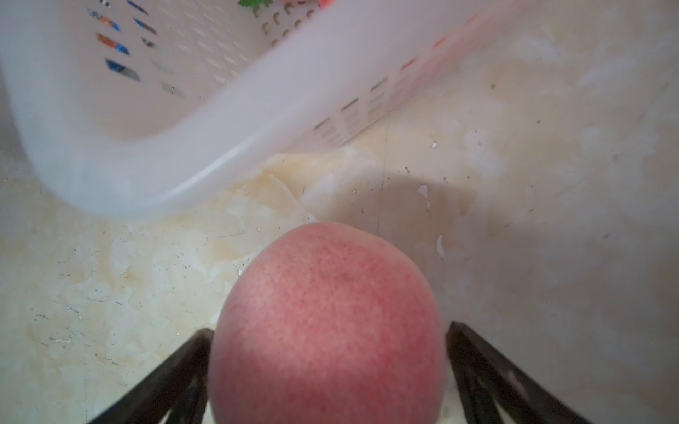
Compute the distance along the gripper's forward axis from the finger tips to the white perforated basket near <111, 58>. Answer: Looks like 0.5in.
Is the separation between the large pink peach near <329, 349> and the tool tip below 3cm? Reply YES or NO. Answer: NO
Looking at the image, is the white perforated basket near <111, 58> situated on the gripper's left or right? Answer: Left!
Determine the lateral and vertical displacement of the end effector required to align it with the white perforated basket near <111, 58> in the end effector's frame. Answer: Go 2.4in left and 3.6in up.
